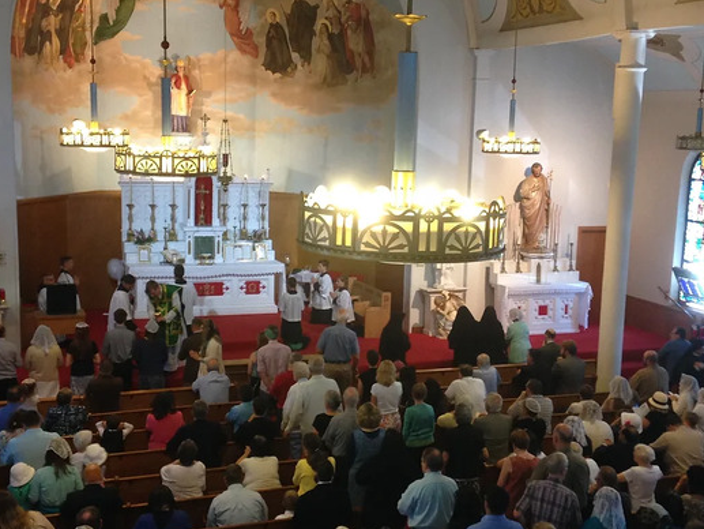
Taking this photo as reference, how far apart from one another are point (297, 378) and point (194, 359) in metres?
2.96

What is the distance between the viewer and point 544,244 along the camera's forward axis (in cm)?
1791

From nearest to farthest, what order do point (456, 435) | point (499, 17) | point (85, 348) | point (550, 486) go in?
point (550, 486) → point (456, 435) → point (85, 348) → point (499, 17)

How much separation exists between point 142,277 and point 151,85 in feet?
14.0

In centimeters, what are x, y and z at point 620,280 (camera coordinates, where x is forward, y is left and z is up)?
(1313, -374, -22)

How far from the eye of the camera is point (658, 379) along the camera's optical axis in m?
10.7

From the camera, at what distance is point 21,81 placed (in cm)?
1640

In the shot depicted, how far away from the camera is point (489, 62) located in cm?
1711

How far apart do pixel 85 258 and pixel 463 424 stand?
11837mm

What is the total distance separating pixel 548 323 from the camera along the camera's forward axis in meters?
17.6

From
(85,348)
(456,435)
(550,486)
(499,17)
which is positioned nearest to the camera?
(550,486)

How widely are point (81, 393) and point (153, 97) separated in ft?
29.9

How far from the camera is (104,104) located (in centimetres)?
1840

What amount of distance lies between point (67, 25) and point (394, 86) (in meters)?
6.27

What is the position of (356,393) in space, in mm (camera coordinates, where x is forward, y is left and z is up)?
(8351, -36, -1141)

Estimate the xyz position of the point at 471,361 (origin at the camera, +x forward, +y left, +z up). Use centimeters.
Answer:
(1288, -164, -133)

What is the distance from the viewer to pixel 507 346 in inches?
536

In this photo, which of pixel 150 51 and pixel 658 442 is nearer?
pixel 658 442

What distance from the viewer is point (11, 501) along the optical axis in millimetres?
6684

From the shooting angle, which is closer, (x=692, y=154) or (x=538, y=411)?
(x=538, y=411)

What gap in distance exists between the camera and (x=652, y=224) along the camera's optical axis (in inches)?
734

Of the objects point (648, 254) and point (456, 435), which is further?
point (648, 254)

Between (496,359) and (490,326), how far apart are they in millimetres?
538
